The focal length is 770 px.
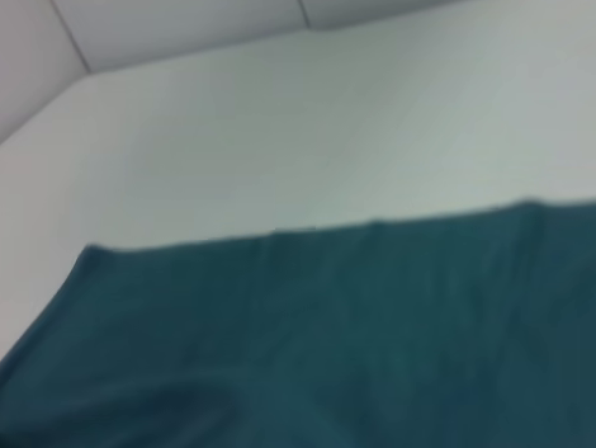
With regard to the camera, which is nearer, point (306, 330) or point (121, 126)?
point (306, 330)

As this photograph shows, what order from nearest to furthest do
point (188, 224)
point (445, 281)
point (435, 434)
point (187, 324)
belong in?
point (435, 434) < point (445, 281) < point (187, 324) < point (188, 224)

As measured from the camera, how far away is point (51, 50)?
1.10 metres

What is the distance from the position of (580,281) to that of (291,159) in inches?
12.44

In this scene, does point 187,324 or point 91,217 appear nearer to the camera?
point 187,324

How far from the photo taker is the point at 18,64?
1.05 meters

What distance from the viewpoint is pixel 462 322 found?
433mm

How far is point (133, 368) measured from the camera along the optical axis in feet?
1.68

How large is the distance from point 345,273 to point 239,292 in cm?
7.9

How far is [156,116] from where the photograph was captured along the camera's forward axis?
900 millimetres

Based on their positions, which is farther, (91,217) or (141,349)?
(91,217)

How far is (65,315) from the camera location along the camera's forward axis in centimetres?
59.2

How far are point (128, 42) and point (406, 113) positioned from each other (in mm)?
541

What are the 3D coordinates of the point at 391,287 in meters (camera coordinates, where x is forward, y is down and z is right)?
(0.484, 0.040, 0.059)

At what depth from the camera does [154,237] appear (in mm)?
654

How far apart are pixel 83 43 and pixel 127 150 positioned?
0.34m

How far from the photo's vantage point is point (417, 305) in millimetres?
460

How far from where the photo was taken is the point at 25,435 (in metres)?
0.49

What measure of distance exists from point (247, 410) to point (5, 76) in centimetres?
76.2

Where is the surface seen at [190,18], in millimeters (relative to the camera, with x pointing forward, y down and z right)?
(1000, -266, -138)

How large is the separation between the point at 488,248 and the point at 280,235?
165 mm

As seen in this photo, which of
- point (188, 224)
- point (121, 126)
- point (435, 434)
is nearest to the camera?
point (435, 434)

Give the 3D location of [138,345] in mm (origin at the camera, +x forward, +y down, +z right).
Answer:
(528, 83, -108)
